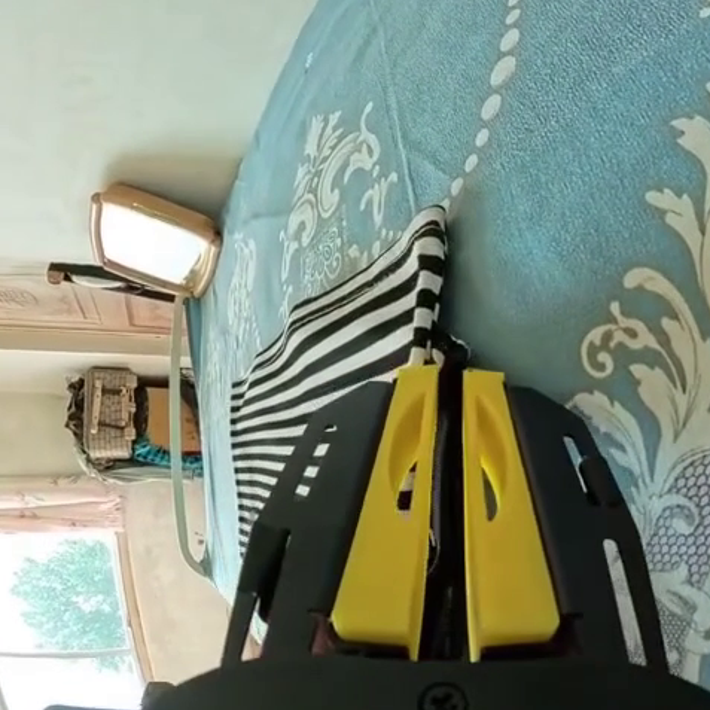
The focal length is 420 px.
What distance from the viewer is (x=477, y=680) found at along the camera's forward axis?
0.042 m

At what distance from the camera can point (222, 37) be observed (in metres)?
0.508

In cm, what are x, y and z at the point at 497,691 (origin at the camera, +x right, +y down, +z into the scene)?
(1.6, 4.3, 4.0)

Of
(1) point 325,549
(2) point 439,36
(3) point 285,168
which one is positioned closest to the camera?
(1) point 325,549

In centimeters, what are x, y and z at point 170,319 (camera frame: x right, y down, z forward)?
(-81.7, -16.1, 177.9)

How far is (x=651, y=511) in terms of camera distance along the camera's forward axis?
0.091m

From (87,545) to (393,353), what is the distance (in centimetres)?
314.9

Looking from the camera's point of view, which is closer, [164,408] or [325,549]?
[325,549]

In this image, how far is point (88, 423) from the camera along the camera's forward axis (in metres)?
1.926

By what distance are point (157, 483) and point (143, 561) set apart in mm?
537

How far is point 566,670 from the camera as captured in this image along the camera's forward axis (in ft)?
0.132

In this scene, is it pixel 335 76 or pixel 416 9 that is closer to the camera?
pixel 416 9

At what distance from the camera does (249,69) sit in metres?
0.572

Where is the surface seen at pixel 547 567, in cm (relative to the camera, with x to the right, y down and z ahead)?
(3.2, 3.7, 6.0)

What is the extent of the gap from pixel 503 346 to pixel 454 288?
0.140 ft

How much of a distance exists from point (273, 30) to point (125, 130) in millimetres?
342

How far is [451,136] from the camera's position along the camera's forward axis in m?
0.192

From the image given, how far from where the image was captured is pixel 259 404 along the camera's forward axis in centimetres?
47.2

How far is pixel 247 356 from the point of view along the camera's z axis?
59.3 centimetres

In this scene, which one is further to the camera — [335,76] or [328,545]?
[335,76]

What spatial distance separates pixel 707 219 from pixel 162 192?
0.980m

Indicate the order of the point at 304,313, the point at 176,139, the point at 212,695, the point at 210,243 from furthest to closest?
the point at 210,243 > the point at 176,139 > the point at 304,313 > the point at 212,695

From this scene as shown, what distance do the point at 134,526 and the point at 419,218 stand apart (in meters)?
2.968
